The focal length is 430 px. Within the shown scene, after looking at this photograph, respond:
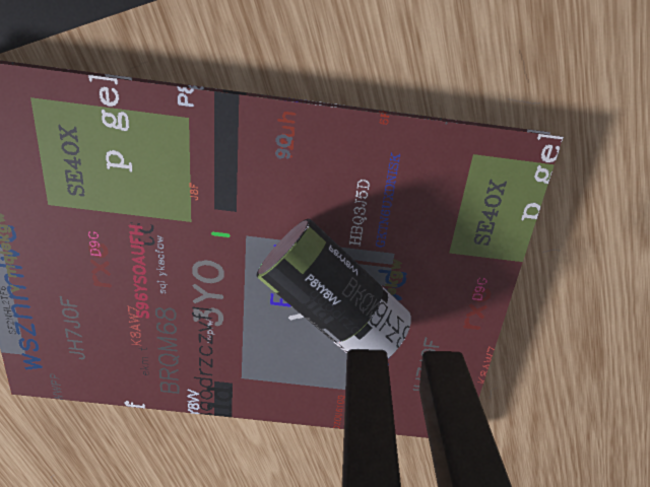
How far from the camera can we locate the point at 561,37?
133 mm

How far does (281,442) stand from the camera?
0.211m

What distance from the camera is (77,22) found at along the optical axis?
0.142 m

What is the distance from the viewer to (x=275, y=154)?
14.3cm

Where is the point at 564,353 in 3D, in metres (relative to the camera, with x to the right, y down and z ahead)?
(0.104, 0.048, 0.180)

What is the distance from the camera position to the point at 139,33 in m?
0.141

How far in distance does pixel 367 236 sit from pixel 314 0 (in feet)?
0.257

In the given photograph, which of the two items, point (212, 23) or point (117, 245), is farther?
point (117, 245)

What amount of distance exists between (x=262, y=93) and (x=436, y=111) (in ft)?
0.195

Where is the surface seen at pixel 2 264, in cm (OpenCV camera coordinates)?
(-12.1, 0.8, 16.6)

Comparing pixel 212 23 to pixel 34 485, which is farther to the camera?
pixel 34 485

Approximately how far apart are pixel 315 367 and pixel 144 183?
0.097 metres

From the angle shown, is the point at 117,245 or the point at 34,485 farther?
the point at 34,485

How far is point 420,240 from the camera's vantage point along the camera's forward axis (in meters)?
0.152

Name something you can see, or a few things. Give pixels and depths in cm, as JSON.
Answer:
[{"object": "battery", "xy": [334, 291], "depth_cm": 13.4}, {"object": "book", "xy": [187, 221], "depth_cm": 15.5}]

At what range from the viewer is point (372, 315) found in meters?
0.138

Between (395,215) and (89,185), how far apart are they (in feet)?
0.349

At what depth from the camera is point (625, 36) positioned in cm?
13.1
